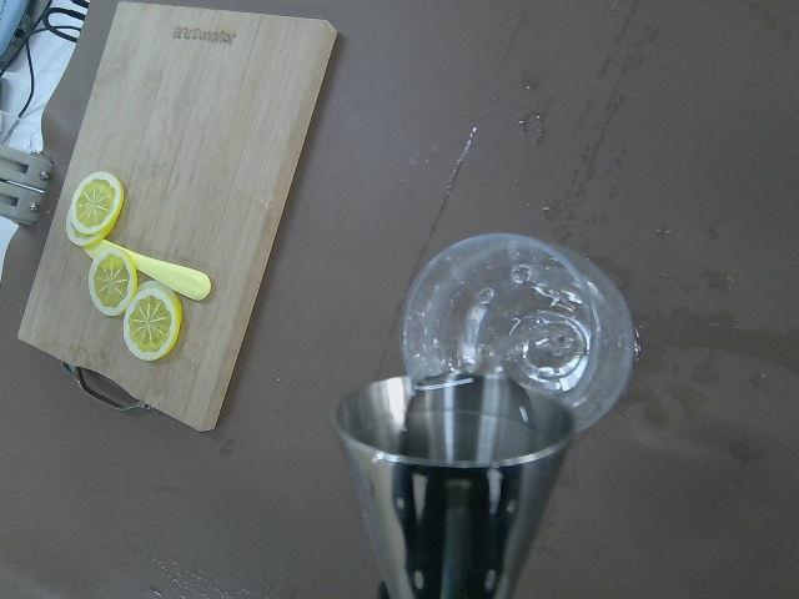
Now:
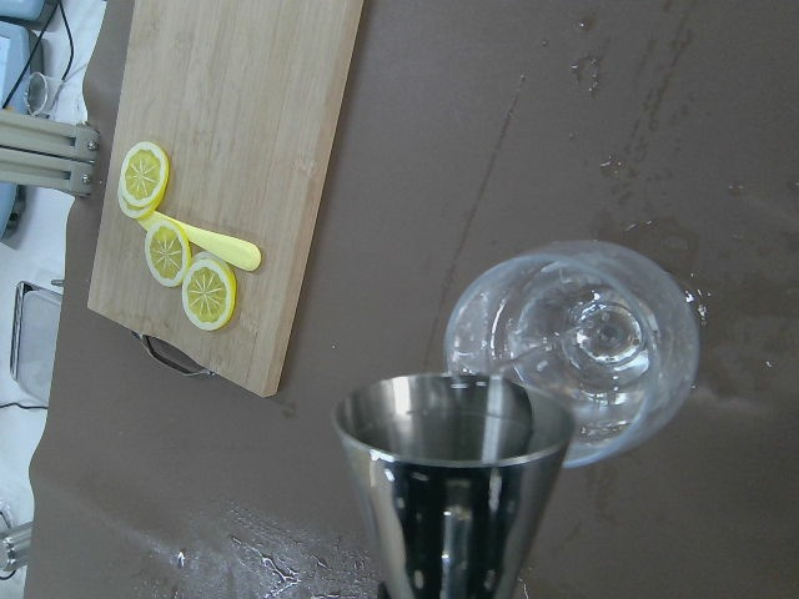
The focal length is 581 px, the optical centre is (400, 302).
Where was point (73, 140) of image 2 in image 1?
[25, 167]
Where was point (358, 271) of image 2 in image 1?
[309, 303]
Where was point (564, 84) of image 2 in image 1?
[512, 135]
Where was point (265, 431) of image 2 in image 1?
[199, 469]
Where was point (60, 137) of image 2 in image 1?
[12, 163]
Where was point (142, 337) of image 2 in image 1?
[75, 369]
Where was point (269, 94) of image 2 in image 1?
[232, 131]
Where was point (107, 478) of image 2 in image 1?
[16, 526]
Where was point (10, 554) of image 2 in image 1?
out of view
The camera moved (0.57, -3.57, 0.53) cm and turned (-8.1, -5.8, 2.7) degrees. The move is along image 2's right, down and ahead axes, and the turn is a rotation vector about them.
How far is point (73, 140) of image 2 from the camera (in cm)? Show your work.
In image 1: (25, 167)
Lens distortion: small
With the camera's turn undone = (25, 167) rotated by (8.1, 5.8, -2.7) degrees = (83, 104)
Parallax in y = 104 - 140 = -36 px
Pixels from centre = 104 - 302 = -198 px
Depth = (focal length · move down - pixels from centre · move ahead) / parallax = (581 · (-3.57) - (-198) · 0.53) / (-36) = (-2074.17 - (-104.94)) / (-36) = -1969.23 / (-36) = 54.7 cm
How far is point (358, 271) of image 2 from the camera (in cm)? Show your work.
In image 1: (309, 303)
Lens distortion: small
With the camera's turn undone = (309, 303) rotated by (8.1, 5.8, -2.7) degrees = (366, 224)
Parallax in y = 224 - 271 = -47 px
Pixels from centre = 224 - 302 = -78 px
Depth = (focal length · move down - pixels from centre · move ahead) / parallax = (581 · (-3.57) - (-78) · 0.53) / (-47) = (-2074.17 - (-41.34)) / (-47) = -2032.83 / (-47) = 43.3 cm
